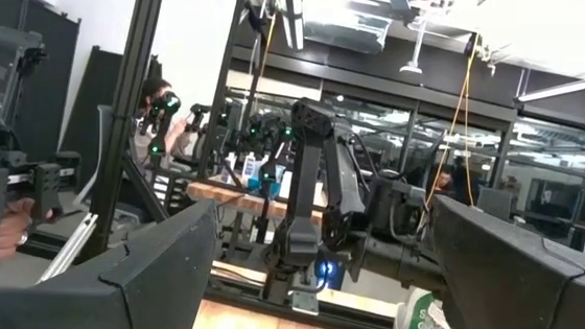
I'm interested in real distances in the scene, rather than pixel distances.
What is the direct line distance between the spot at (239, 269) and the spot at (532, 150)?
5.05 m
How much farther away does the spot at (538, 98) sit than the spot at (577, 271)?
4.42 m
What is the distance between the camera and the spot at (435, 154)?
4.64 m
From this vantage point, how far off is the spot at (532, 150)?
4.53 m
